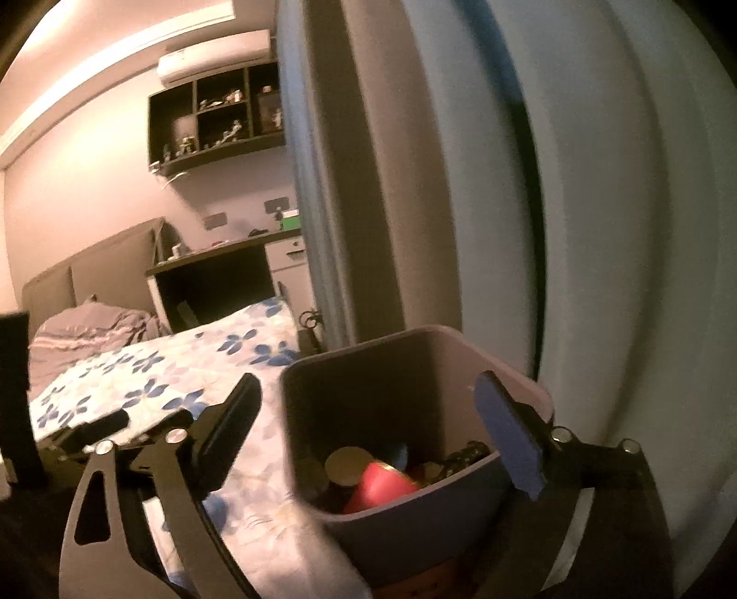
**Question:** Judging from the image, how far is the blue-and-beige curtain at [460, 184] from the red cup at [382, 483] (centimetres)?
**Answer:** They're about 31.0 centimeters apart.

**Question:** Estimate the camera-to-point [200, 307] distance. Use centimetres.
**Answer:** Depth: 161.3 centimeters.

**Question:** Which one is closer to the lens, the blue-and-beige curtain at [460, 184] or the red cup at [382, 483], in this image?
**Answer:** The red cup is nearer.

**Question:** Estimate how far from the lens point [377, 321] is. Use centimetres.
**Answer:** Approximately 50.9 centimeters.

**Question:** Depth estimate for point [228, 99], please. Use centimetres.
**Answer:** 136.8 centimeters or so.

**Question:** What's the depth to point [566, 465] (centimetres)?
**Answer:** Point [566, 465] sits about 5.5 centimeters away.

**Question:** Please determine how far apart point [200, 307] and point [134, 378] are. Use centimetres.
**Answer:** Roughly 132.9 centimeters.

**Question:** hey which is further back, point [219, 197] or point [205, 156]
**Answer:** The farther one is point [219, 197].

